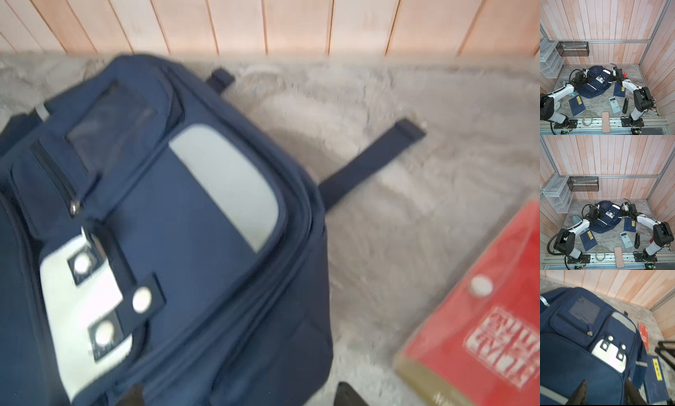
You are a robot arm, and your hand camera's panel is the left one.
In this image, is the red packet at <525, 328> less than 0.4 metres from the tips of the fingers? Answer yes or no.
yes
